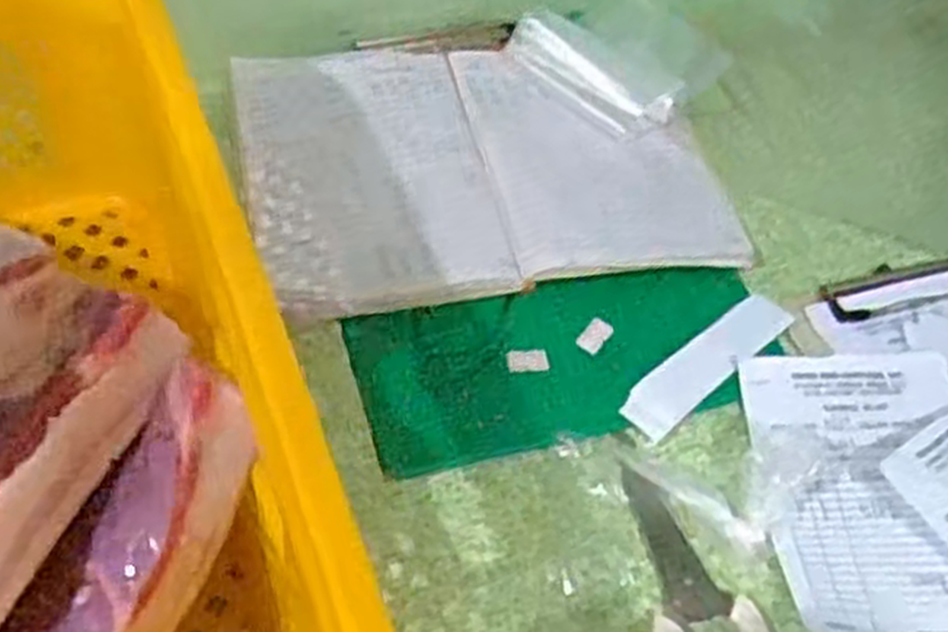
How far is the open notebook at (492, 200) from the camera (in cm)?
61.8
